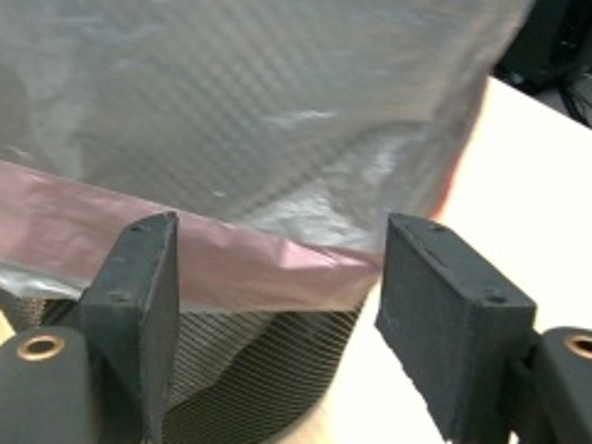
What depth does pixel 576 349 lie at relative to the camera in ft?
0.23

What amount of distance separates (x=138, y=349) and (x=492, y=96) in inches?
22.79

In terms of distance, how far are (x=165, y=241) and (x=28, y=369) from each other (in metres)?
0.04

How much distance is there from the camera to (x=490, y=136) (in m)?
0.53

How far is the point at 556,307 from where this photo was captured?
15.21 inches

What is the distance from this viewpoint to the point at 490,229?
437 millimetres

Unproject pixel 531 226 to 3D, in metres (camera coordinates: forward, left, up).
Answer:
(0.443, -0.184, -0.004)

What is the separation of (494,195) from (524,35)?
4.812 feet

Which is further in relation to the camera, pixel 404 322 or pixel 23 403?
pixel 404 322

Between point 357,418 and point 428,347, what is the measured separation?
0.25 meters

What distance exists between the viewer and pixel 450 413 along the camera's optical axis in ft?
0.26

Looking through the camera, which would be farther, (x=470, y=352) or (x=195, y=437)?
(x=195, y=437)

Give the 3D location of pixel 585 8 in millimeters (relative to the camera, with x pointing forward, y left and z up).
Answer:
(1629, -826, 615)

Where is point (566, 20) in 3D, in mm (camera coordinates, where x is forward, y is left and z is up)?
(1661, -787, 593)

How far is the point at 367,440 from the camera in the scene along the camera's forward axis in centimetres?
31.2

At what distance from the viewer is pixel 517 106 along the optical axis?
1.883 feet

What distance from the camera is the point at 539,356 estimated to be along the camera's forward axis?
71 millimetres

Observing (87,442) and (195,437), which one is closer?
(87,442)

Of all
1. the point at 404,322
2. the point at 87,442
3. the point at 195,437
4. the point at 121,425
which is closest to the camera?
the point at 87,442

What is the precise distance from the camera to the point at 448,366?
0.08 metres

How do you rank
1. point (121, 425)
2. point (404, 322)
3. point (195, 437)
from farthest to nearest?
point (195, 437) > point (404, 322) > point (121, 425)
